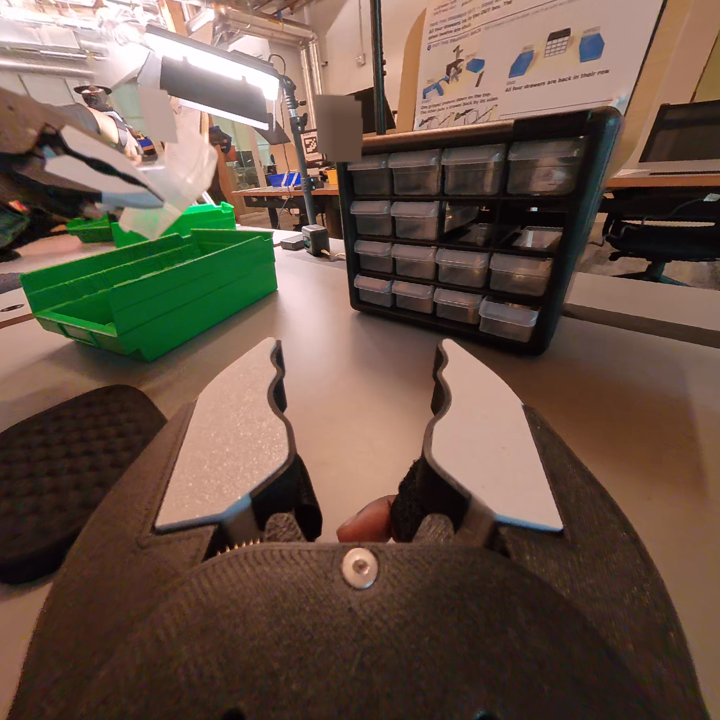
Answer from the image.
1. In this picture, how far from the camera is pixel column 169, row 5? Reply in plain English.
The distance from the camera to pixel column 169, row 5 comes out to 3843 mm.
2. Compared with pixel column 83, row 255, is pixel column 635, row 425 closer to the camera? Reply YES or NO.
YES.
3. I want to know how far pixel column 201, row 557 is from the camera. Reply in plain English.
The estimated depth of pixel column 201, row 557 from the camera is 54 mm.
